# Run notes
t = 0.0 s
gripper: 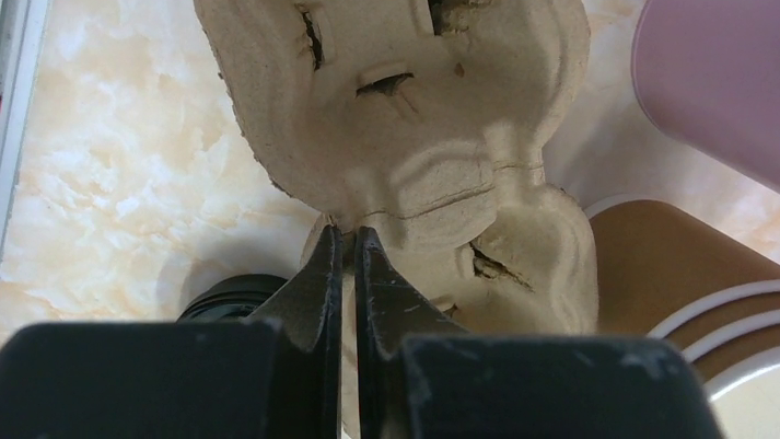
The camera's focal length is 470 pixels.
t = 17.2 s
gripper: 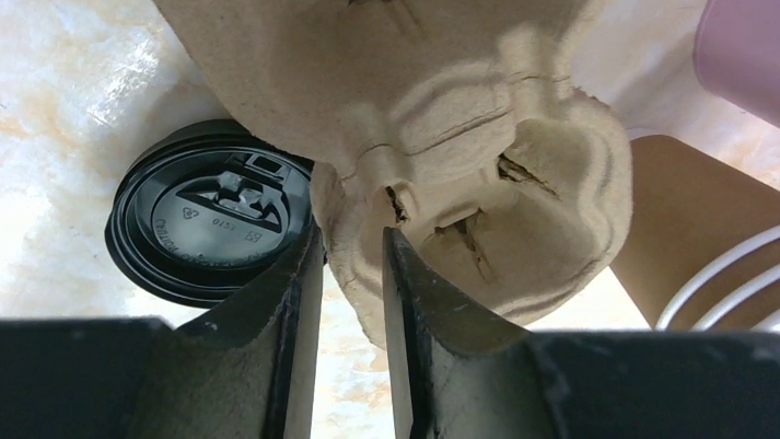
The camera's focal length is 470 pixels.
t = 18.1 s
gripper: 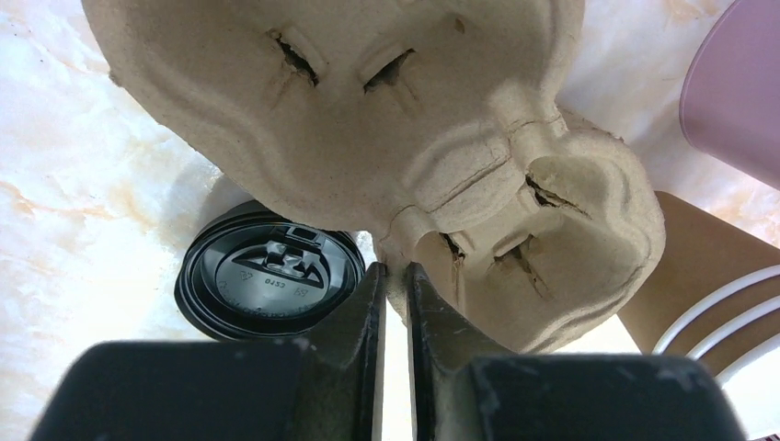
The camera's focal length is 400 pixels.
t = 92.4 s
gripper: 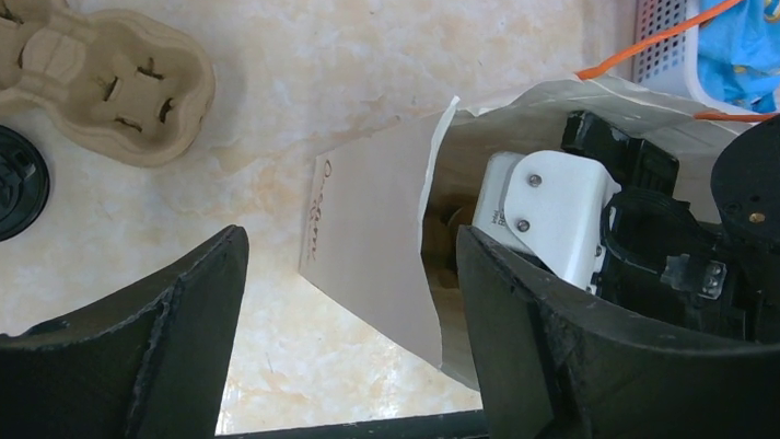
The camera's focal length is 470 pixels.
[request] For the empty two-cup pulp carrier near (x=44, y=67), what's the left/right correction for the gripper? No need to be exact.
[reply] 21 cm to the left.
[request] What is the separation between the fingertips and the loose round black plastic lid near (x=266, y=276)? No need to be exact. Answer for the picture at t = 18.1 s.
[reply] Approximately 9 cm.
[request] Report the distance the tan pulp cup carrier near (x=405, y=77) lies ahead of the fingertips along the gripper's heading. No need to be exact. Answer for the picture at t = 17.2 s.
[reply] Approximately 2 cm.
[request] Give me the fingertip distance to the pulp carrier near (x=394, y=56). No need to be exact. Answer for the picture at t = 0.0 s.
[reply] Approximately 6 cm.
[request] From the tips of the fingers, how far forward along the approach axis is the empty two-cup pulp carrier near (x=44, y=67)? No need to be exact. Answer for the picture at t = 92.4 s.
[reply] Approximately 19 cm.
